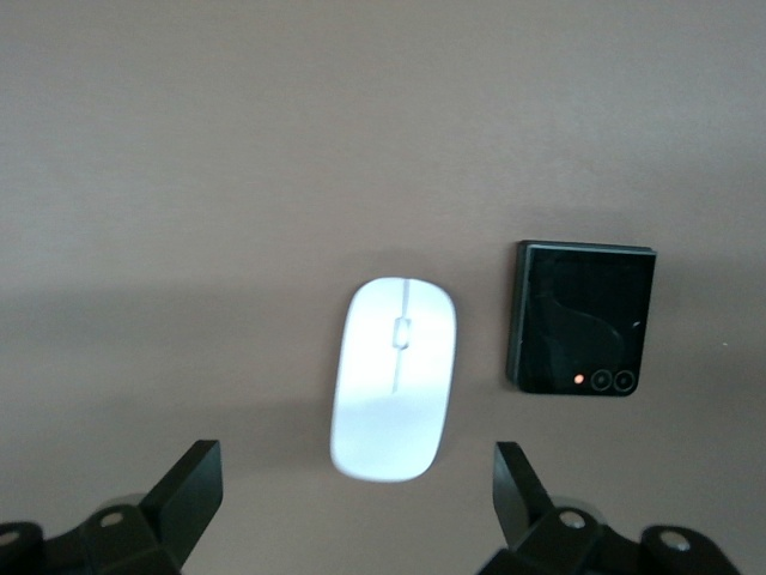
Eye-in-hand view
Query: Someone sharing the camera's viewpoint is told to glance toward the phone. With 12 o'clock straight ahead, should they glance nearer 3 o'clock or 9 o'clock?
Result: 3 o'clock
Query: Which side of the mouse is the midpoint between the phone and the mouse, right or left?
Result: Right
